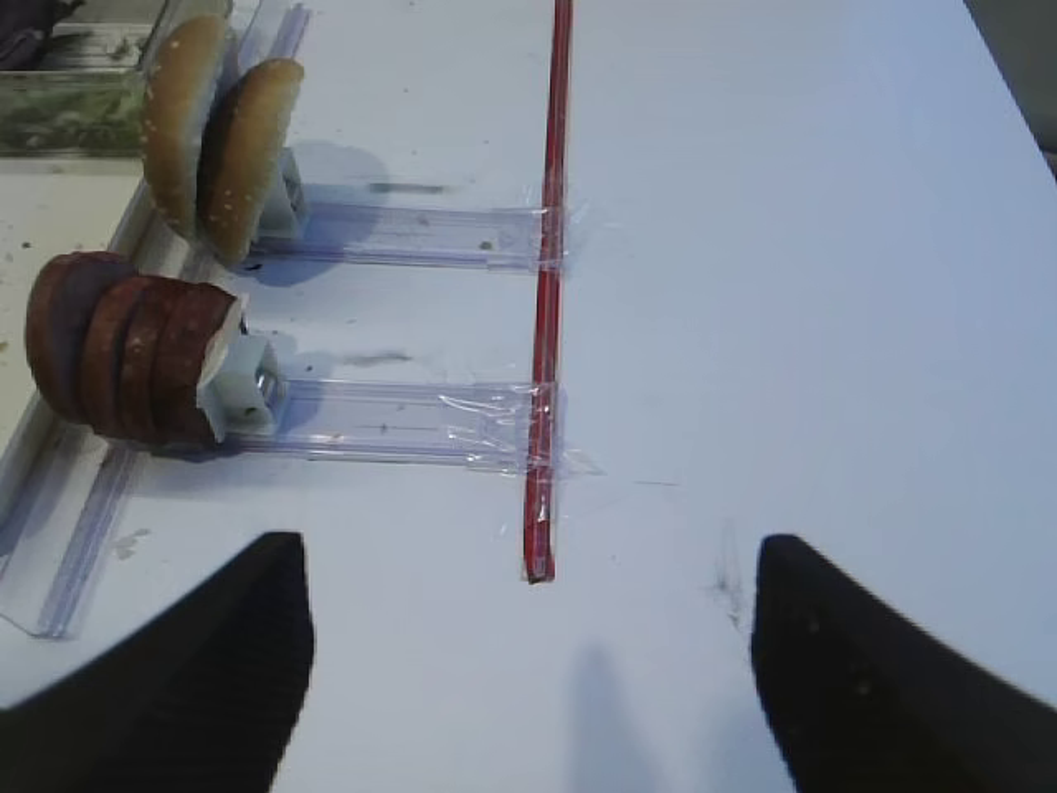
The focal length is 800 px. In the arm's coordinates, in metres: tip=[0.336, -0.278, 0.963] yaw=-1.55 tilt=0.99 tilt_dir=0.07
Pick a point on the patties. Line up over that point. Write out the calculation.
Patties: at (124, 347)
Where the gripper would land: (561, 783)
Offset right in the image ≈ -0.149 m
Offset up in the image ≈ 0.128 m
Image right, in the arm's axes = (cos(yaw), sin(yaw)) = (cos(-1.55), sin(-1.55)) = (0.021, -1.000)
Image up, in the arm's axes = (-sin(yaw), cos(yaw)) = (1.000, 0.021)
Move = offset right × image right + offset up × image up = -0.149 × (0.021, -1.000) + 0.128 × (1.000, 0.021) = (0.125, 0.152) m
Goal = tip + move = (0.336, -0.278) + (0.125, 0.152) = (0.461, -0.126) m
Distance to move = √(0.125² + 0.152²) = 0.197 m
Lined up before the move (within 0.02 m)? 0.197 ≥ 0.02, so no
